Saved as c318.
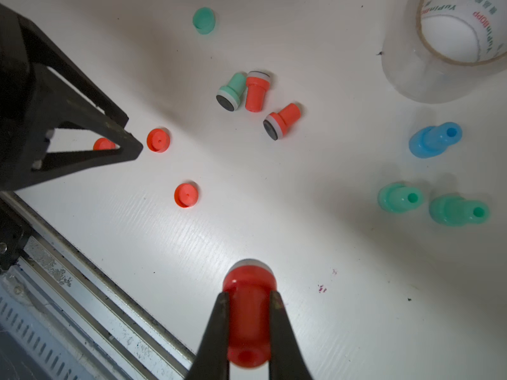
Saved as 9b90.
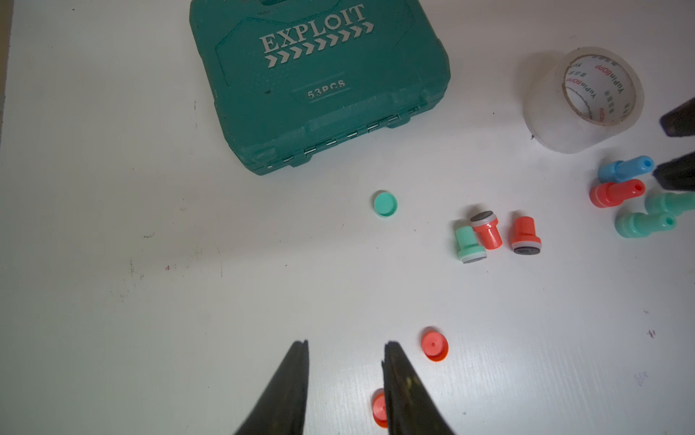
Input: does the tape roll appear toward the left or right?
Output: right
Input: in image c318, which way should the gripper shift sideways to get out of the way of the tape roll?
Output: left
